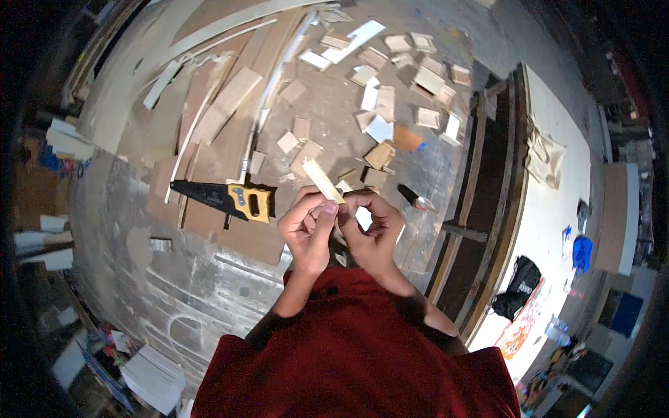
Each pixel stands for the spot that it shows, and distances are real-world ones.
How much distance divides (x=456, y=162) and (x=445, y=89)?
0.284 metres

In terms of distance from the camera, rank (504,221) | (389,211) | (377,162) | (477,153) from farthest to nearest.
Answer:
(477,153) → (504,221) → (377,162) → (389,211)

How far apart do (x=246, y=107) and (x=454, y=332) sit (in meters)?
0.776

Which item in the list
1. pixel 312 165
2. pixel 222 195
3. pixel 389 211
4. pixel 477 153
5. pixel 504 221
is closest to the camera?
pixel 312 165

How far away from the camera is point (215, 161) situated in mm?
580

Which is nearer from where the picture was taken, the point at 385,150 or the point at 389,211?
the point at 389,211

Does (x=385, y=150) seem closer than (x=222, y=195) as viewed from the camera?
No

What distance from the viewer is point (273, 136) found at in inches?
25.30

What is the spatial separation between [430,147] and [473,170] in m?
0.918

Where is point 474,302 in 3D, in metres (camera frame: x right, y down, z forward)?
(0.691, 0.479, 0.860)

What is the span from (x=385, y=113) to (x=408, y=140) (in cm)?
11.9

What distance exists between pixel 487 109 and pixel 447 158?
108.2 cm

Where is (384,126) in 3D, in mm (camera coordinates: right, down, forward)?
(144, -260, 642)

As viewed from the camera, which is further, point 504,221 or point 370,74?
point 504,221

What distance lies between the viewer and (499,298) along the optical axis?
29.95 inches

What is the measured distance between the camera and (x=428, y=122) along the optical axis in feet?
2.160

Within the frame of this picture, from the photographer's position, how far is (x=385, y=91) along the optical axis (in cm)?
64.9

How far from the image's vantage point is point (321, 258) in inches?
10.58

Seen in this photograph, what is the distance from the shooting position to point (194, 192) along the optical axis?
591 millimetres

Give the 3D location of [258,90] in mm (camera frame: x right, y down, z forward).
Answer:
(-251, -367, 566)

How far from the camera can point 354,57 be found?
0.657 metres

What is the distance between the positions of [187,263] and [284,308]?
1.351m

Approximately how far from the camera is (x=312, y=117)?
65.5cm
